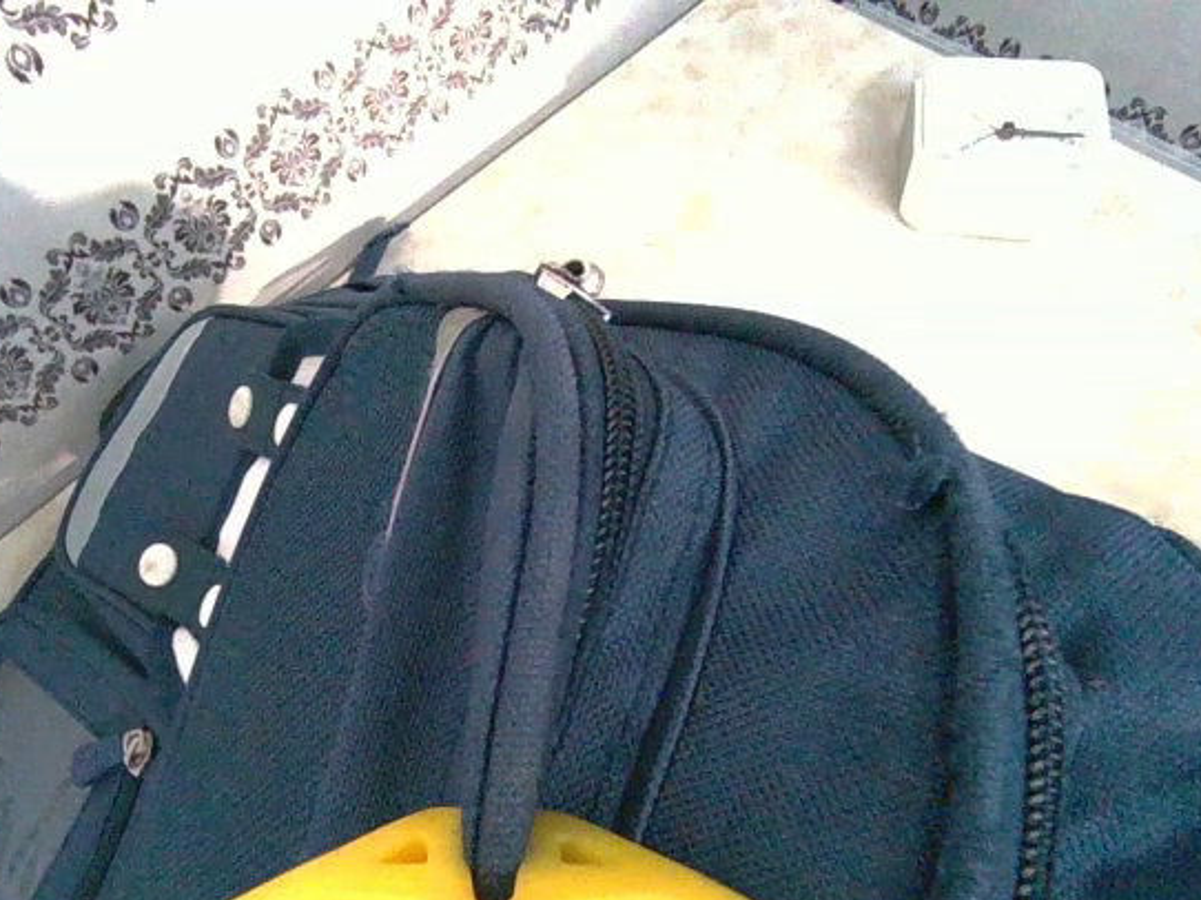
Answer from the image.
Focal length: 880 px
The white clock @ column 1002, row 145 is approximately 8.6 centimetres in width.
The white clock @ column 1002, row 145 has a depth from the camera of 43.5 centimetres.
